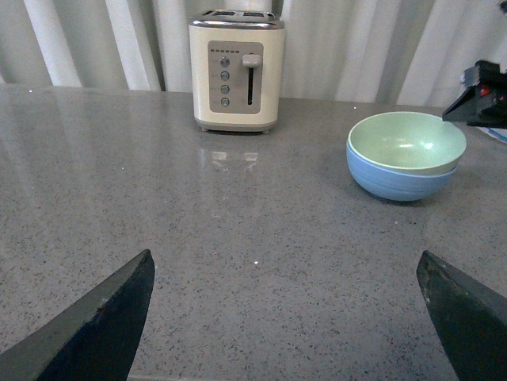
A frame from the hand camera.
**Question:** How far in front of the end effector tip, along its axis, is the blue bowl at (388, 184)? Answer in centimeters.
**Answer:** 25.4 cm

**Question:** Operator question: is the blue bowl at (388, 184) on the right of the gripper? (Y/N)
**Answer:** Y

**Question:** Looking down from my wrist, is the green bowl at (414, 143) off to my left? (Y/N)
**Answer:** N

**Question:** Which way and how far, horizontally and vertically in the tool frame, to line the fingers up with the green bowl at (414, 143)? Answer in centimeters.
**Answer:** 22.5 cm to the right, 9.3 cm down

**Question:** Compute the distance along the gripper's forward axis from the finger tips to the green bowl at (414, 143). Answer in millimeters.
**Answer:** 354 mm

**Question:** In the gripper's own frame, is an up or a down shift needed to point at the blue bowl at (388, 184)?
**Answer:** down

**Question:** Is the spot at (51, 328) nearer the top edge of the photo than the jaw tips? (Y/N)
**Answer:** N

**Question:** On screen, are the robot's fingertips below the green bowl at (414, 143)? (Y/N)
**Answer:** Y

